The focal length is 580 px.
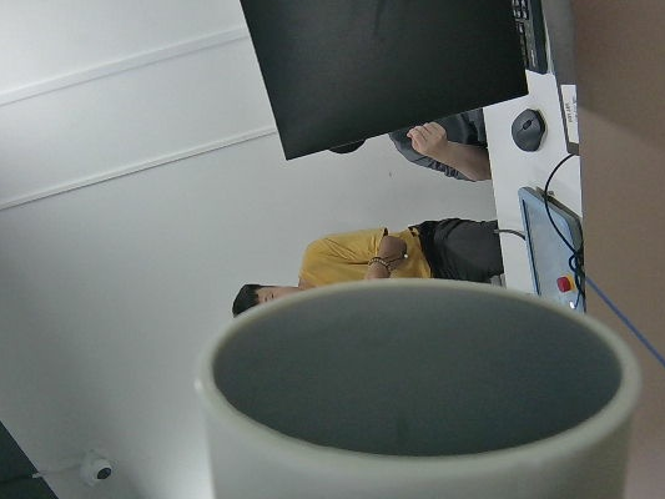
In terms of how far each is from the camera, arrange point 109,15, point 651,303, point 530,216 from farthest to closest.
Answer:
point 109,15 → point 530,216 → point 651,303

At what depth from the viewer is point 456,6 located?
0.68 metres

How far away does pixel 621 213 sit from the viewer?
63.0cm

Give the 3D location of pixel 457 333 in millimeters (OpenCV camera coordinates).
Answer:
(31, 21, 144)

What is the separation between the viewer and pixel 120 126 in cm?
248.9

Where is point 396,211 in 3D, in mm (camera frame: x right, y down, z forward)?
(312, -187, 2812)

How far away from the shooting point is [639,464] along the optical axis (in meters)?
0.78

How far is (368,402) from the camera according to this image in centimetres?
14.9

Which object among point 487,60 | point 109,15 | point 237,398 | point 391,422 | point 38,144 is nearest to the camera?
point 237,398

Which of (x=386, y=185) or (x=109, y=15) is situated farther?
(x=386, y=185)

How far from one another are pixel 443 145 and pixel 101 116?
1.59 m

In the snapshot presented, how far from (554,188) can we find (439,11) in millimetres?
518

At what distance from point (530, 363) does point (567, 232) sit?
3.088ft

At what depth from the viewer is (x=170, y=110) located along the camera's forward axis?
8.134 feet

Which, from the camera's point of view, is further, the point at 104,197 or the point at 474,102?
the point at 104,197

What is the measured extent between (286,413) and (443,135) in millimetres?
1470

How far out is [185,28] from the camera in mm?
2345

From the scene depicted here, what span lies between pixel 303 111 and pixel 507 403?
1.932 feet

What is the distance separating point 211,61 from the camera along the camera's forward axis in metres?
2.41

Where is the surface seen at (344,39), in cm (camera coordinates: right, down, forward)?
(1.5, -24.8, 67.6)

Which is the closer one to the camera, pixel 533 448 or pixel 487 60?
pixel 533 448

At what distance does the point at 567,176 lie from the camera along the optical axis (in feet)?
3.28

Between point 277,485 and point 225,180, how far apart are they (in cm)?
262.7
